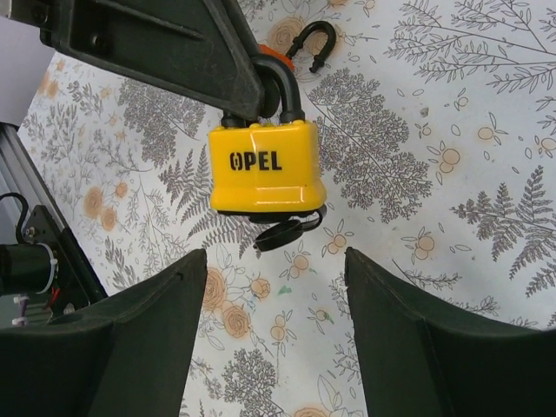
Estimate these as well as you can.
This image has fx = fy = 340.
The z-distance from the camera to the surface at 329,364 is 25.2 centimetres.
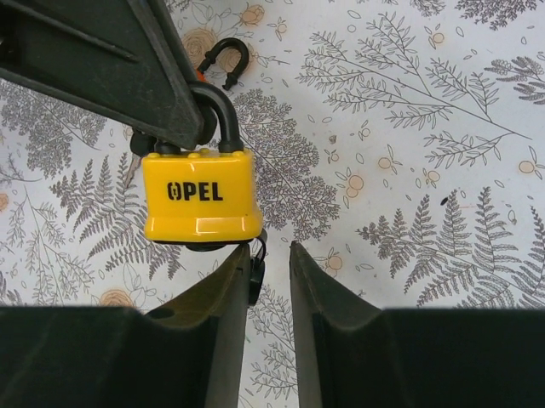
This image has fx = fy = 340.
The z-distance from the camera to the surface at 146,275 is 28.1 centimetres.
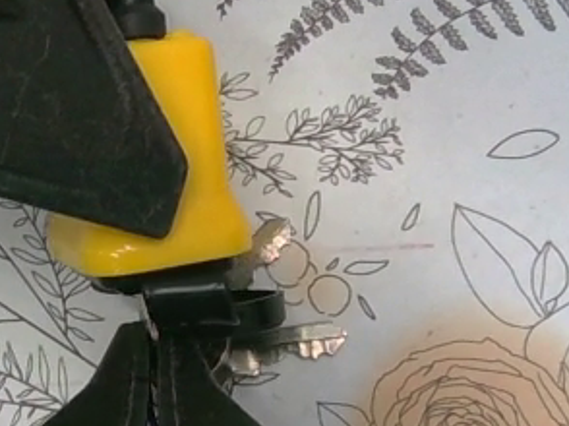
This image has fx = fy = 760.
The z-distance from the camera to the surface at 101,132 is 10.1 centimetres.
